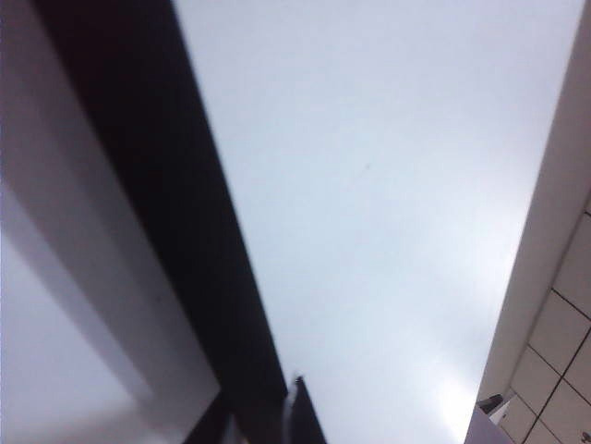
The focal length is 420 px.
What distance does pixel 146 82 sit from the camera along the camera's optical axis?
6.1 cm

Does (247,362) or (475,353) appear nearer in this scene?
(247,362)

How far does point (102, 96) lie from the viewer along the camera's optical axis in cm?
6.1

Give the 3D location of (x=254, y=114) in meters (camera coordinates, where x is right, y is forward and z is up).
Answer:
(-0.008, 0.064, 0.017)

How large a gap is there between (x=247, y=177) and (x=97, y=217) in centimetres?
2.6

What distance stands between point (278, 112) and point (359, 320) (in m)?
0.06

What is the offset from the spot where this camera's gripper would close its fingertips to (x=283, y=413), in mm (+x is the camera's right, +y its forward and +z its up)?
(5, 2, -6)

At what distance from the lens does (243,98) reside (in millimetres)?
63

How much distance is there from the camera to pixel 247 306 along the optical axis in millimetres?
80

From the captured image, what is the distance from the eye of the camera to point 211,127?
63 mm

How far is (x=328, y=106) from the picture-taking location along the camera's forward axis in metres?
0.07

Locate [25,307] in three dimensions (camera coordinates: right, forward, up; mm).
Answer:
(-48, 72, -14)

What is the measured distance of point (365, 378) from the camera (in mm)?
117

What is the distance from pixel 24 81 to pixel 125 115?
13mm

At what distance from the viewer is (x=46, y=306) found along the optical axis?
0.242 ft

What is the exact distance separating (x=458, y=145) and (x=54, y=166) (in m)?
0.08

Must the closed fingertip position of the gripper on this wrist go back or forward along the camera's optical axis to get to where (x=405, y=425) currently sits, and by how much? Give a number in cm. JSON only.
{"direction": "forward", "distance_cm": 5.2}

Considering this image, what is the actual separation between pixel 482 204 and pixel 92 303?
0.296 ft

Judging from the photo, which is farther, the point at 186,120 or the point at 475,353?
the point at 475,353

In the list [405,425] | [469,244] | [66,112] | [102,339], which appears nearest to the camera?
[66,112]

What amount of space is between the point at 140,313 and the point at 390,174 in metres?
0.06

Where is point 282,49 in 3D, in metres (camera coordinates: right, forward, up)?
(-0.003, 0.062, 0.026)

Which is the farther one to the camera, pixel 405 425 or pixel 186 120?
pixel 405 425

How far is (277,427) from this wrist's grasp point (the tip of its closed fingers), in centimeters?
0.9

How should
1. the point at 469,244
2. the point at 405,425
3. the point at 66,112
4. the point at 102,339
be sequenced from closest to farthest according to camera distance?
the point at 66,112 → the point at 102,339 → the point at 469,244 → the point at 405,425

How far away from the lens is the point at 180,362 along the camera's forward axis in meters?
0.09

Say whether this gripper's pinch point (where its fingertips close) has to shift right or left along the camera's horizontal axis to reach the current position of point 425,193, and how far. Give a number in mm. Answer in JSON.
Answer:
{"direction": "right", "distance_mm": 36}
